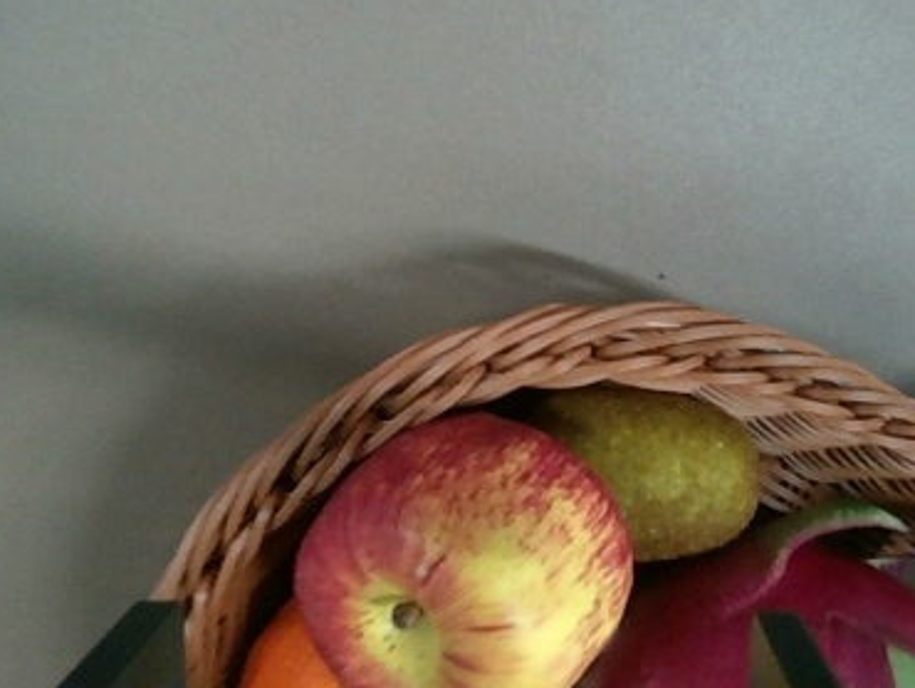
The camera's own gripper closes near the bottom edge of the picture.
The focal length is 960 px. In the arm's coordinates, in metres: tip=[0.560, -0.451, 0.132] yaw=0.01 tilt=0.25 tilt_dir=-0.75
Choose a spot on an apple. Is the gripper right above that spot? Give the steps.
Apple: pixel (463, 563)
Where the gripper would land: (452, 583)
Gap right in the picture ~ 0.002 m
Gap up in the picture ~ 0.004 m
Picture right, in the arm's axes = (cos(yaw), sin(yaw)) = (cos(0.01), sin(0.01)) = (1.000, 0.010)
Picture up, in the arm's axes = (-sin(yaw), cos(yaw)) = (-0.010, 1.000)
Move = gap right * picture right + gap up * picture up = 0.002 * (1.000, 0.010) + 0.004 * (-0.010, 1.000) = (0.002, 0.004) m
Goal = tip + move = (0.560, -0.451) + (0.002, 0.004) = (0.562, -0.447) m
Length of the move = sqrt(0.002**2 + 0.004**2) = 0.004 m
Lined up (within 0.02 m)? 0.004 < 0.02, so yes
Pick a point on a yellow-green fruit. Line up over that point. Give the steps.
Yellow-green fruit: pixel (678, 464)
Where the gripper would land: (452, 583)
Gap right in the picture ~ 0.062 m
Gap up in the picture ~ -0.001 m
Picture right, in the arm's axes = (cos(yaw), sin(yaw)) = (cos(0.01), sin(0.01)) = (1.000, 0.010)
Picture up, in the arm's axes = (-sin(yaw), cos(yaw)) = (-0.010, 1.000)
Move = gap right * picture right + gap up * picture up = 0.062 * (1.000, 0.010) + (-0.001) * (-0.010, 1.000) = (0.062, 0.000) m
Goal = tip + move = (0.560, -0.451) + (0.062, 0.000) = (0.622, -0.451) m
Length of the move = sqrt(0.062**2 + 0.000**2) = 0.062 m
Lined up to begin with (within 0.02 m)? 0.062 >= 0.02, so no
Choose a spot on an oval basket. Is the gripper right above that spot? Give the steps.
Oval basket: pixel (832, 429)
Where the gripper would land: (452, 583)
Gap right in the picture ~ 0.111 m
Gap up in the picture ~ -0.002 m
Picture right, in the arm's axes = (cos(yaw), sin(yaw)) = (cos(0.01), sin(0.01)) = (1.000, 0.010)
Picture up, in the arm's axes = (-sin(yaw), cos(yaw)) = (-0.010, 1.000)
Move = gap right * picture right + gap up * picture up = 0.111 * (1.000, 0.010) + (-0.002) * (-0.010, 1.000) = (0.111, -0.001) m
Goal = tip + move = (0.560, -0.451) + (0.111, -0.001) = (0.671, -0.452) m
Length of the move = sqrt(0.111**2 + (-0.001)**2) = 0.111 m
Lined up (within 0.02 m)? 0.111 >= 0.02, so no
